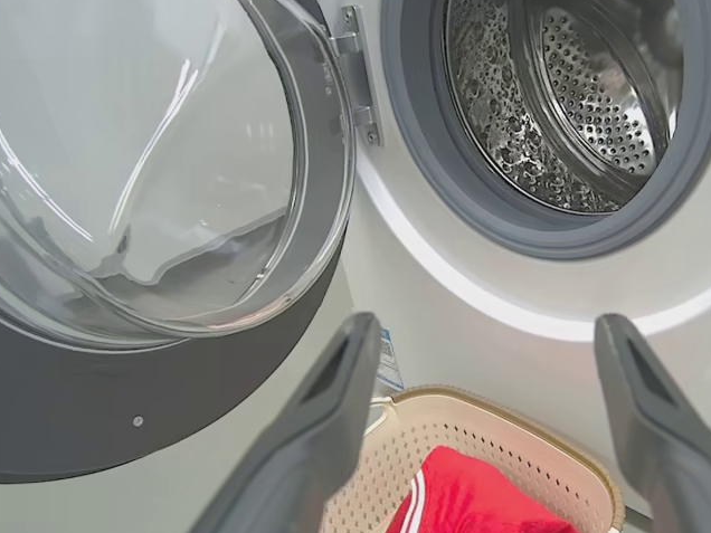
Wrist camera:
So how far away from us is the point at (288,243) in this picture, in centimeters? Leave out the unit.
50.1
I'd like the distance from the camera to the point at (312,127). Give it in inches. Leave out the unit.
19.8
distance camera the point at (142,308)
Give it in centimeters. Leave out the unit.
39.8
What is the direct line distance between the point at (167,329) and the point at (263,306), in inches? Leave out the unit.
3.3
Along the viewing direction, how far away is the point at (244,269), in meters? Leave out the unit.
0.468
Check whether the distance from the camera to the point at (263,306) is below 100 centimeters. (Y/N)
Y
